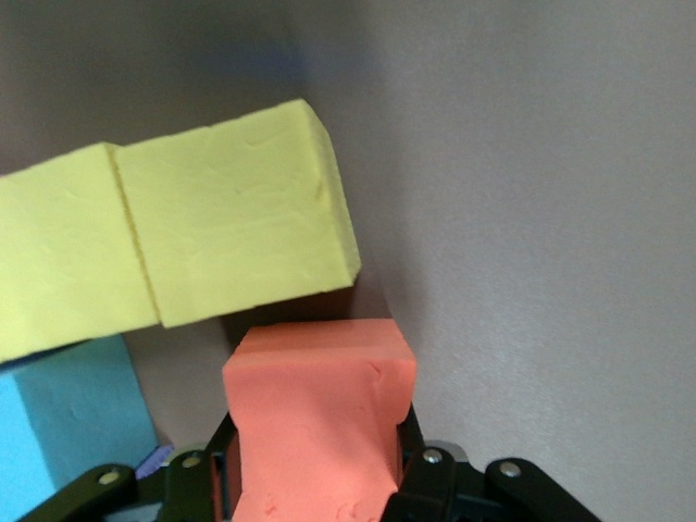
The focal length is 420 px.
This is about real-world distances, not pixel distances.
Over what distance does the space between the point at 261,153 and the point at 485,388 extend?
0.458ft

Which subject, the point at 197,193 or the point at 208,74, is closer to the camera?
the point at 197,193

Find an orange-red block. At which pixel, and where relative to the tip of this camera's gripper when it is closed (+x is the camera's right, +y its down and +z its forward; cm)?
[321,418], offset (0.2, -1.2, -3.6)

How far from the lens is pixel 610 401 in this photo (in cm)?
18.5

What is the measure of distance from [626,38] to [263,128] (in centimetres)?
15.2

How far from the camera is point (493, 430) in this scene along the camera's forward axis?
19.0 cm

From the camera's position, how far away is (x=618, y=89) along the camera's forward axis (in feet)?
0.558

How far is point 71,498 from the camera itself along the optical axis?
97 mm

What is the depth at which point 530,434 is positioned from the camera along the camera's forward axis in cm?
18.9

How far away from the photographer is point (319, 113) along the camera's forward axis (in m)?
0.181

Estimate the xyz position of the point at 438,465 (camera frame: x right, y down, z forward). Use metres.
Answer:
(0.023, 0.054, 0.110)

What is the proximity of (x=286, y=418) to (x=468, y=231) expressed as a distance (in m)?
0.107

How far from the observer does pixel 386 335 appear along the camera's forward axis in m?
0.153

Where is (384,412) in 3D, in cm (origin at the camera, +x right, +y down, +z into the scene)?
(1.0, 4.6, 12.8)

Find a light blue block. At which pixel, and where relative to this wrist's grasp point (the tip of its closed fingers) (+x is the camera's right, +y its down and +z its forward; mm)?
(66, 424), offset (-96, 1, -7)

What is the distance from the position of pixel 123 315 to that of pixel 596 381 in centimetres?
19.2

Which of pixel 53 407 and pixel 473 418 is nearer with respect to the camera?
pixel 53 407

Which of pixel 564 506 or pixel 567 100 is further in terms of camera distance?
pixel 567 100

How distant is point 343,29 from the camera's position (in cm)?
17.6
